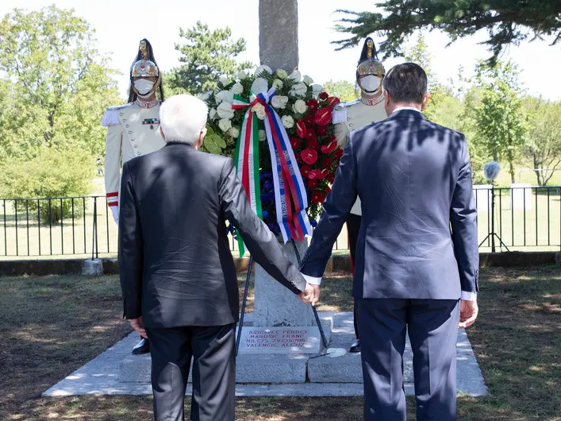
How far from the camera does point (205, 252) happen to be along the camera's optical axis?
3.25m

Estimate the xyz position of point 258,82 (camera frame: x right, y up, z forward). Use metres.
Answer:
(-0.17, 0.96, 5.57)

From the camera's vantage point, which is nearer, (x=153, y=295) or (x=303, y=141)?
(x=153, y=295)

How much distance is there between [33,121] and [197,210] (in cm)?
2410

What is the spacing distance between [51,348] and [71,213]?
50.9 ft

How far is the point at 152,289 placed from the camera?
3.29m

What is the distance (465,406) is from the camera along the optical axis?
467cm

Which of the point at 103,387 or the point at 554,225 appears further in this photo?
the point at 554,225

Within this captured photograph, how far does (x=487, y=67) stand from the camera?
11.0 metres

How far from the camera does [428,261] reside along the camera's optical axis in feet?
10.5

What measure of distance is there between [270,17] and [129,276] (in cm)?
308

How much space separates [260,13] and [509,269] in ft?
20.7

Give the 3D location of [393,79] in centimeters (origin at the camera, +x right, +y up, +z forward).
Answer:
(51, 59, 333)

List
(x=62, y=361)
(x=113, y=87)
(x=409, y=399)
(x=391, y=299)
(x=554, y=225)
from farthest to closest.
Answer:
1. (x=113, y=87)
2. (x=554, y=225)
3. (x=62, y=361)
4. (x=409, y=399)
5. (x=391, y=299)

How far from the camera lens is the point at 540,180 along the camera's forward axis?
3657 cm

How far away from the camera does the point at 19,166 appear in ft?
69.1

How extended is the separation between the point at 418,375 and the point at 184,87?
5051 cm

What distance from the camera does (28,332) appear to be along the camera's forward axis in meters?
7.42

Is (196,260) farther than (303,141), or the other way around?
(303,141)

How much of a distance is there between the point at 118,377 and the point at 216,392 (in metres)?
2.46

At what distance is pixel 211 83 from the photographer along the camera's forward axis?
4748cm

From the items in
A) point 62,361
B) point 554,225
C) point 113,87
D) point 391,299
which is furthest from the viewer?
point 113,87

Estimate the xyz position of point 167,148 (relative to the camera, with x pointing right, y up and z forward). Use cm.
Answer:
(-50, 27, 328)
